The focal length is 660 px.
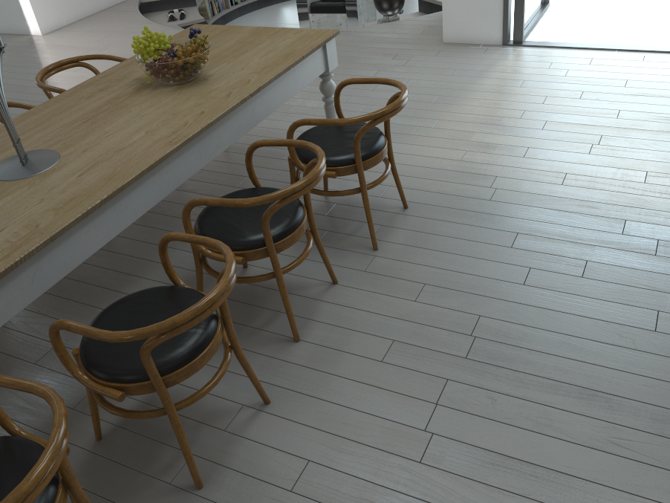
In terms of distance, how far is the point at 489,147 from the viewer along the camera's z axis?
13.2 feet

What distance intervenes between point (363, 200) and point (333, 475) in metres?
1.37

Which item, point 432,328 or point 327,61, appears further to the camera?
point 327,61

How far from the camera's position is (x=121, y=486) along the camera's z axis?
7.57ft

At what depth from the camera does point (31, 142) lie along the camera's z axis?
2.85 meters

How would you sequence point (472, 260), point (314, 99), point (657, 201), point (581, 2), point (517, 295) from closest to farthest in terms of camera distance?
point (517, 295) < point (472, 260) < point (657, 201) < point (314, 99) < point (581, 2)

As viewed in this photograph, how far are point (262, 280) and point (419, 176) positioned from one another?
4.95 feet

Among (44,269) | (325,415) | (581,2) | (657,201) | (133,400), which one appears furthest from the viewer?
(581,2)

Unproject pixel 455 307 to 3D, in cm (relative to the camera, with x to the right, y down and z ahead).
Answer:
(53, 24, 286)

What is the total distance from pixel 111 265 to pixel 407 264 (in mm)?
1535

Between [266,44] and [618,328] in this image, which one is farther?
[266,44]

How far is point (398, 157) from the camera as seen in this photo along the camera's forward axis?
4.05m

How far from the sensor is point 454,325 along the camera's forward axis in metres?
2.77

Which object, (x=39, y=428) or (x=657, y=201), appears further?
(x=657, y=201)

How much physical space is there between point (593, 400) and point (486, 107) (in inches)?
104

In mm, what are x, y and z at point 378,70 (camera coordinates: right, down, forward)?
(353, -1465, 5318)

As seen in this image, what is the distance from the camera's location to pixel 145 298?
2.35 meters

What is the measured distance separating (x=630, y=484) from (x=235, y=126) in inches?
84.3

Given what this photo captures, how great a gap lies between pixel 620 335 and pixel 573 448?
2.02 feet

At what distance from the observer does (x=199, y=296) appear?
7.65 ft

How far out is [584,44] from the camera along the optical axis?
5234 millimetres

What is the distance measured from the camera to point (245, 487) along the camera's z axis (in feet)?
7.35

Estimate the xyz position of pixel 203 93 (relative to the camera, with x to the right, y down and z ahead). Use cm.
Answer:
(-62, -74, 310)
